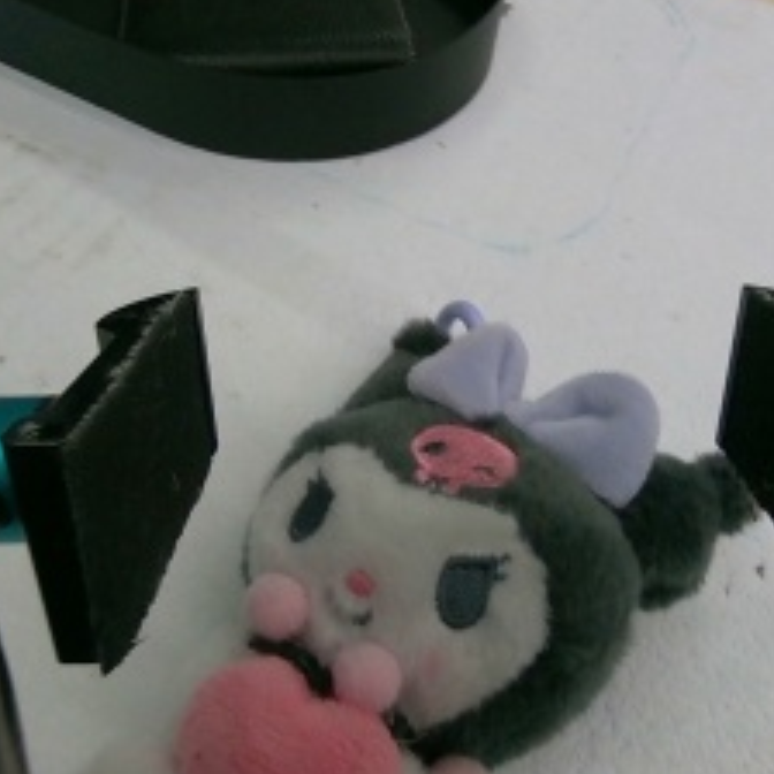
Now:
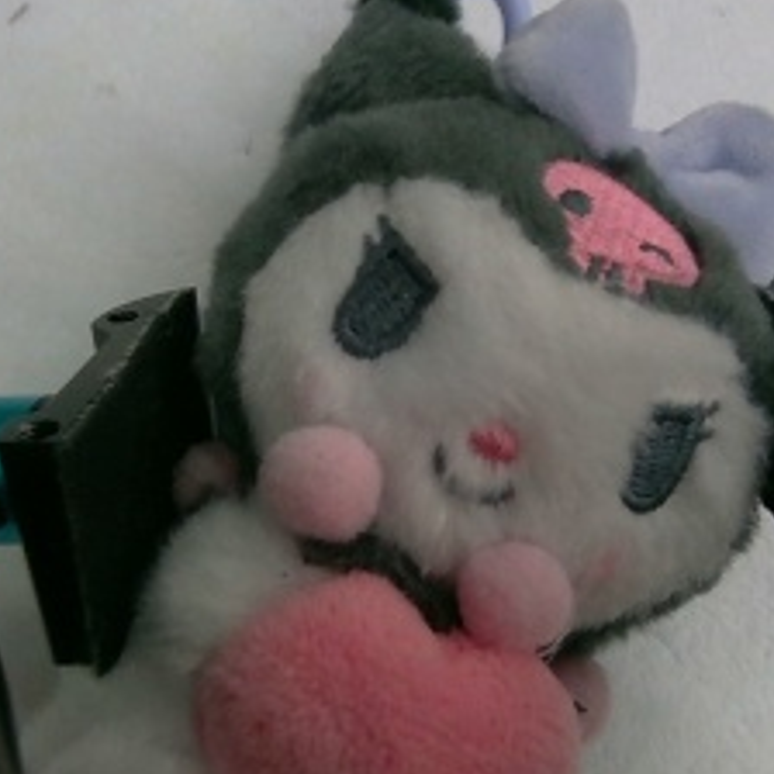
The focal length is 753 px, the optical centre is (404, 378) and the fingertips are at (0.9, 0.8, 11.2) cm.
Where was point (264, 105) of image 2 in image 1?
[332, 402]
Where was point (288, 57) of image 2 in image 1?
[354, 369]
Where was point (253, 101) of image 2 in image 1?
[327, 400]
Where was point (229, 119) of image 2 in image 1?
[309, 412]
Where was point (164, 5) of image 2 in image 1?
[274, 340]
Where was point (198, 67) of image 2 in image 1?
[293, 378]
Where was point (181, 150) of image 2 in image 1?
[277, 433]
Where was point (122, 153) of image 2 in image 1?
[239, 437]
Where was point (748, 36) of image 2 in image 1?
[698, 333]
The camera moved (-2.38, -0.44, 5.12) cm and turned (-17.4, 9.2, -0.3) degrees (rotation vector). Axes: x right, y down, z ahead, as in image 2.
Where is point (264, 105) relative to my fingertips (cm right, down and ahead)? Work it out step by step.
Same point in image 1: (332, 402)
Lens distortion: small
Corrected for the turn = (332, 402) rotated by (17.4, -9.2, 0.3) degrees = (201, 164)
Shift in x = 201 − 264 = -63 px
Pixels from centre = 201 − 404 = -203 px
Depth = (focal length × move right − pixels from centre × move ahead) / shift = (753 × (-2.38) − (-203) × 5.12) / (-63) = (-1792.14 − (-1039.36)) / (-63) = -752.78 / (-63) = 11.9 cm
Right of the camera = (x − centre x) × depth / focal length = (264 − 404) × 11.9 / 753 = -2.2 cm
Down from the camera = (y − centre y) × depth / focal length = (105 − 378) × 11.9 / 753 = -4.3 cm
From the fingertips = (right, down, depth) − fingertips = (-2.2, -4.3, 11.9) − (0.9, 0.8, 11.2) = (-3.1, -5.1, 0.7) cm
Would closing now pinch that exact spot? no
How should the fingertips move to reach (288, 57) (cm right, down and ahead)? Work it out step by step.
Same point in image 1: (354, 369)
Lens distortion: small
Corrected for the turn = (354, 369) rotated by (17.4, -9.2, 0.3) degrees = (224, 128)
Shift in y = 128 − 57 = 71 px
Pixels from centre = 128 − 378 = -250 px
Depth = (focal length × move down − pixels from centre × move ahead) / shift = (753 × (-0.44) − (-250) × 5.12) / 71 = (-331.32 − (-1280)) / 71 = 948.68 / 71 = 13.4 cm
Right of the camera = (x − centre x) × depth / focal length = (288 − 404) × 13.4 / 753 = -2.1 cm
Down from the camera = (y − centre y) × depth / focal length = (57 − 378) × 13.4 / 753 = -5.7 cm
From the fingertips = (right, down, depth) − fingertips = (-2.1, -5.7, 13.4) − (0.9, 0.8, 11.2) = (-3.0, -6.5, 2.2) cm
Would closing now pinch that exact spot? no
